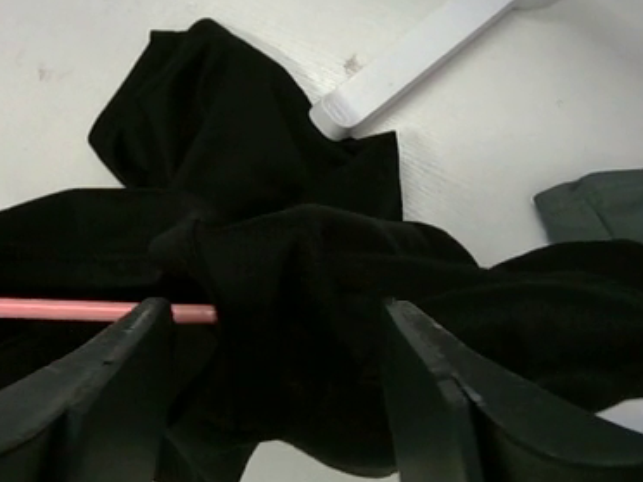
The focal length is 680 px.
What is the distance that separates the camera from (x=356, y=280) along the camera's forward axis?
18.6cm

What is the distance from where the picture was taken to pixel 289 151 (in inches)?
17.42

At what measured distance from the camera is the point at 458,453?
8.7 centimetres

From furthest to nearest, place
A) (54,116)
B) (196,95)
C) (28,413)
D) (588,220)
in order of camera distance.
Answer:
(54,116) → (196,95) → (588,220) → (28,413)

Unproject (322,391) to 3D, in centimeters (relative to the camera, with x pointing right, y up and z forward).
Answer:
(0.0, -4.0, 18.5)

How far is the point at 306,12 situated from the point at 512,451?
1.525 ft

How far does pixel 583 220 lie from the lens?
429 mm

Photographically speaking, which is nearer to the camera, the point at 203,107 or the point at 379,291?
the point at 379,291

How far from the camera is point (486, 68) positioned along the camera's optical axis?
1.551ft

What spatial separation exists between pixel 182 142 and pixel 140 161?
3.4 cm

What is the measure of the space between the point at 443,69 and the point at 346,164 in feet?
0.338

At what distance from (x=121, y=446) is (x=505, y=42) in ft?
1.427

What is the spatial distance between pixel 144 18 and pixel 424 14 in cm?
21.0

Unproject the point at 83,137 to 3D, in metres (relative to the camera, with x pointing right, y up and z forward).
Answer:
(-0.177, 0.077, 0.494)

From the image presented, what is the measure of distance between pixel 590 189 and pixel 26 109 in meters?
0.403

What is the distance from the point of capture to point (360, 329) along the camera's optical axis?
18.2 centimetres

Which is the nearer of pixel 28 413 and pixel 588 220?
pixel 28 413

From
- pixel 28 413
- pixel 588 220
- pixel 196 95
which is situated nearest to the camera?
pixel 28 413

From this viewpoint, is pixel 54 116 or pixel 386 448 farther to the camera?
pixel 54 116

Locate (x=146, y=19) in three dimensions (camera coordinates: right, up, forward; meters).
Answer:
(-0.134, 0.169, 0.506)

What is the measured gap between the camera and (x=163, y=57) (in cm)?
48.2

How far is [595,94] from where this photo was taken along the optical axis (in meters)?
0.462

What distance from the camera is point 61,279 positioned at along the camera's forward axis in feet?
0.574
